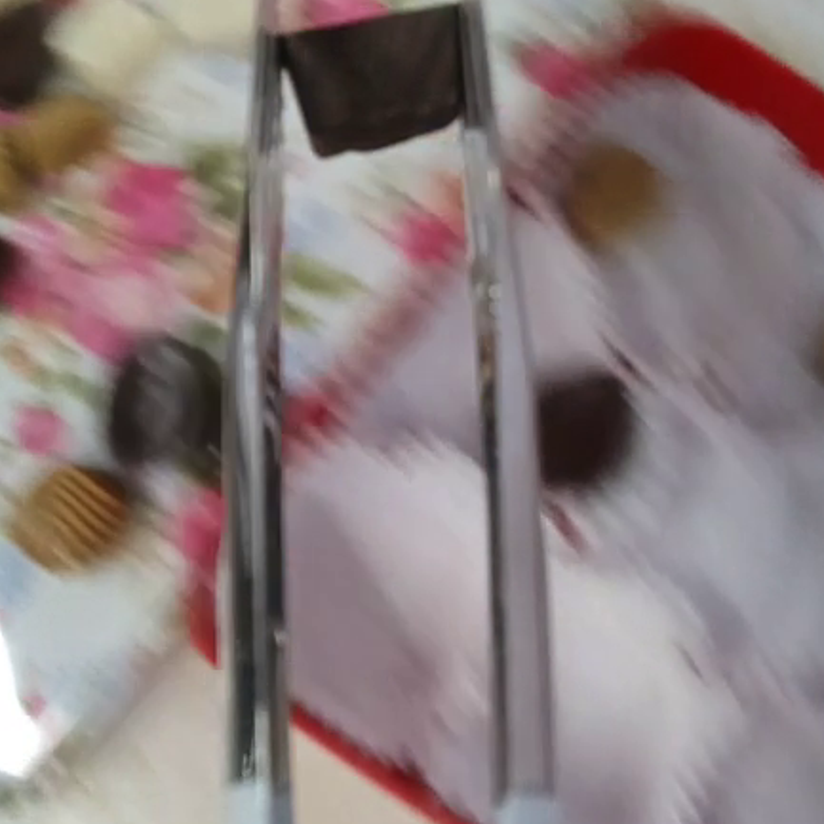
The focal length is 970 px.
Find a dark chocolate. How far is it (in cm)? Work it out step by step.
Location: (377, 82)
Edges: (297, 98), (461, 67)
Size in the image = √((461 - 297)² + (98 - 67)²) = 167 px
Real size ≈ 2.4 cm
Depth = focal length × real size / size in the image = 970 × 2.4 / 167 = 13.9 cm
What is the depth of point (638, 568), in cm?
22.6
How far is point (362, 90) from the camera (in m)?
0.137
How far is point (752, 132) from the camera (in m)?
0.236
